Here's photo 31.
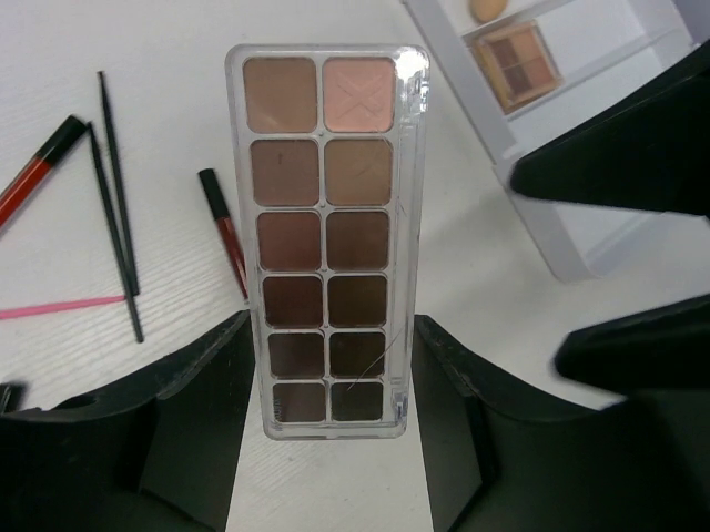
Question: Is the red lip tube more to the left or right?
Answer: left

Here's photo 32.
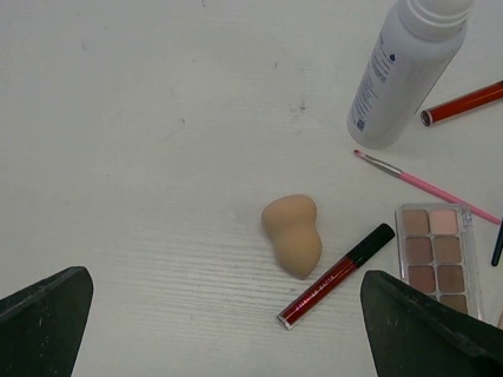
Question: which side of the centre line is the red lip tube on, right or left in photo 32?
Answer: right

